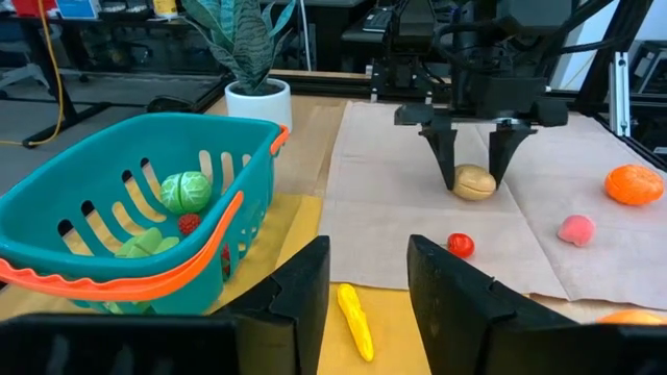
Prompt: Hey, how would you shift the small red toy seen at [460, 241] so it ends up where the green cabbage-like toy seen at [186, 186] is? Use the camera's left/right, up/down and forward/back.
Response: 10.8 inches to the left, 2.0 inches up, 1.3 inches forward

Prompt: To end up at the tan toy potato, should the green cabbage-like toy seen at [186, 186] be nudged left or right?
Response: right

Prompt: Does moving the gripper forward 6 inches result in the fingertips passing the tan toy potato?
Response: no

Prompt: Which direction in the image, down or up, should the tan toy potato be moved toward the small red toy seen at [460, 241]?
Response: down

